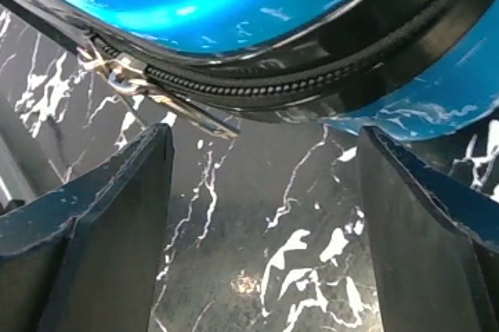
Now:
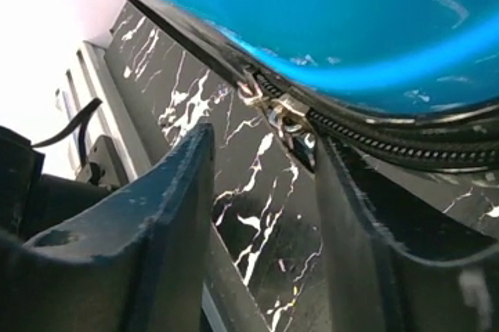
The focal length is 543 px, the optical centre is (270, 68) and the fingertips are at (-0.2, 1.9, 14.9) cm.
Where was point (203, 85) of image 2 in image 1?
[62, 65]
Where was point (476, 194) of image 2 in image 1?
[327, 141]
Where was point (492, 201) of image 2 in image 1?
[341, 145]
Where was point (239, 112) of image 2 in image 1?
[101, 89]
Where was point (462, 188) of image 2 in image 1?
[305, 131]
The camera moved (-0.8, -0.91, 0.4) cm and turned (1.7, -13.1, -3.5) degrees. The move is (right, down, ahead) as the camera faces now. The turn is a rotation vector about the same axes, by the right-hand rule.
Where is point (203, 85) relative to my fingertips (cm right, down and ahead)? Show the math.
In image 1: (62, 65)
Lens distortion: small
With the camera's turn undone = (62, 65) rotated by (-1.7, 13.1, 3.5) degrees = (195, 73)
Disparity in y = 73 - 85 = -12 px
Pixels from centre = 73 - 68 = 5 px
Depth = (focal length * move down - pixels from centre * move ahead) / disparity = (543 * (-0.91) - 5 * 0.4) / (-12) = (-494.13 - 2) / (-12) = -496.13 / (-12) = 41.3 cm
Right of the camera = (x - centre x) * depth / focal length = (203 - 270) * 41.3 / 543 = -5.1 cm
Down from the camera = (y - centre y) * depth / focal length = (85 - 68) * 41.3 / 543 = 1.3 cm
Offset = (right, down, depth) - fingertips = (-5.1, 1.3, 41.3) - (-0.2, 1.9, 14.9) = (-4.9, -0.6, 26.4) cm
Between the fingers? no
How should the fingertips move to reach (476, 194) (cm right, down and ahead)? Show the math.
In image 1: (327, 141)
Lens distortion: small
With the camera's turn undone = (327, 141) rotated by (-1.7, 13.1, 3.5) degrees = (453, 169)
Disparity in y = 169 - 194 = -25 px
Pixels from centre = 169 - 68 = 101 px
Depth = (focal length * move down - pixels from centre * move ahead) / disparity = (543 * (-0.91) - 101 * 0.4) / (-25) = (-494.13 - 40.4) / (-25) = -534.53 / (-25) = 21.4 cm
Right of the camera = (x - centre x) * depth / focal length = (476 - 270) * 21.4 / 543 = 8.1 cm
Down from the camera = (y - centre y) * depth / focal length = (194 - 68) * 21.4 / 543 = 5.0 cm
Offset = (right, down, depth) - fingertips = (8.1, 5.0, 21.4) - (-0.2, 1.9, 14.9) = (8.3, 3.1, 6.5) cm
Between the fingers? no
